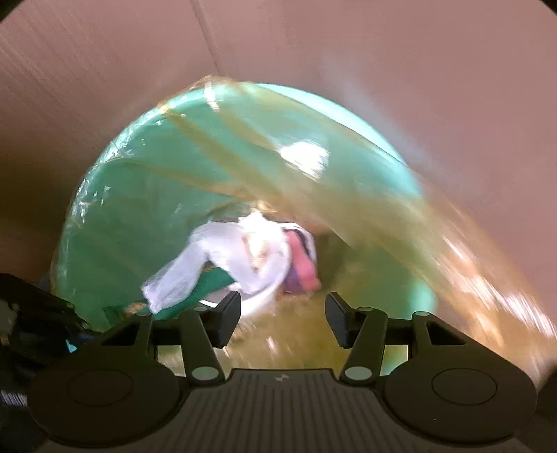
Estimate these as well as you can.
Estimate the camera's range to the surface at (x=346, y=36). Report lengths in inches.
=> Roughly 5.1 inches from the viewpoint.
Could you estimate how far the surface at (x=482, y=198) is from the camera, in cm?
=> Close to 12.3 centimeters.
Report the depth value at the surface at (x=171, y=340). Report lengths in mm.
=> It's 76 millimeters away.
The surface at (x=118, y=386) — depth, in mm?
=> That's 44 millimeters.
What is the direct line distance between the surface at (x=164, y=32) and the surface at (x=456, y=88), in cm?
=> Around 25.5 centimeters.
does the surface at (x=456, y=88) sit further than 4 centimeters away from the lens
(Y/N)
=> Y
